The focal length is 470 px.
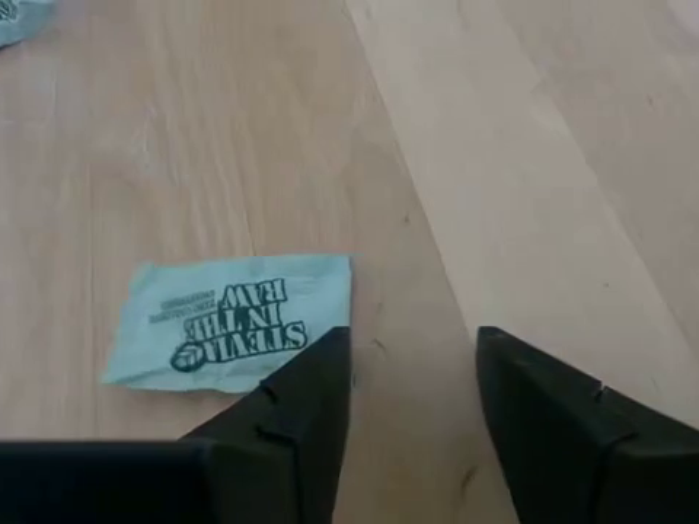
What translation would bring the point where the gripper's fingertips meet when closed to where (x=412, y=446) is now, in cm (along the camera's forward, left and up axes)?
(-0.7, 0.1, -2.1)

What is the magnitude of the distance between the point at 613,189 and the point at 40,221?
0.160 metres

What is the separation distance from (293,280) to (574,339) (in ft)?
0.224

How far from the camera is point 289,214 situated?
0.128 metres

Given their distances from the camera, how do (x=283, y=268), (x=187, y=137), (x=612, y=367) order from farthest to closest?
(x=187, y=137), (x=283, y=268), (x=612, y=367)

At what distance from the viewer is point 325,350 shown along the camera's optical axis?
0.090 metres

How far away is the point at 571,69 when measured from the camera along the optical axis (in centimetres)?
13.4

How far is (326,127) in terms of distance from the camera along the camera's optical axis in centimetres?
13.8

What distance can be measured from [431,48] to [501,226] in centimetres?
6.4

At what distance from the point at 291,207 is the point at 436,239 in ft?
0.131

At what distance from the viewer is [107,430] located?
0.370 ft

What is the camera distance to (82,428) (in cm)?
11.4

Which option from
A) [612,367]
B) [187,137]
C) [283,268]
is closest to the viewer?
[612,367]

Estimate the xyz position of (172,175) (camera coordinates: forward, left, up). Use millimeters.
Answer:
(139, 52, 25)

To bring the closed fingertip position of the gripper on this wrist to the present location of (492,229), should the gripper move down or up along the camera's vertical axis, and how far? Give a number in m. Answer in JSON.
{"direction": "up", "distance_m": 0.027}

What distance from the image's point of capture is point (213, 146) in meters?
0.141

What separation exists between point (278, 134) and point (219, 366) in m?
0.068

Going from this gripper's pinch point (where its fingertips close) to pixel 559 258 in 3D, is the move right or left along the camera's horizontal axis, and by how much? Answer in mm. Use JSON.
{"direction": "right", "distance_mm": 37}

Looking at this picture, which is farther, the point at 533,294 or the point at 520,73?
the point at 520,73

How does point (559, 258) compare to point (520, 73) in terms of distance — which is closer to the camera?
point (559, 258)

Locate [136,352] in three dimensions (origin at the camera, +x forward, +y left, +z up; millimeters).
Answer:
(117, 53, -22)

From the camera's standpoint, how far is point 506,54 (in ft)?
0.456

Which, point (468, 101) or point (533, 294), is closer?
point (533, 294)

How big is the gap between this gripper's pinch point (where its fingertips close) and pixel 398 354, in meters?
0.004

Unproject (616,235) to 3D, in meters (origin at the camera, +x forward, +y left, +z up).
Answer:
(0.113, -0.066, 0.007)

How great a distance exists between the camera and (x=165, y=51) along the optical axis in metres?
0.160

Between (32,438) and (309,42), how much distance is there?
135 mm
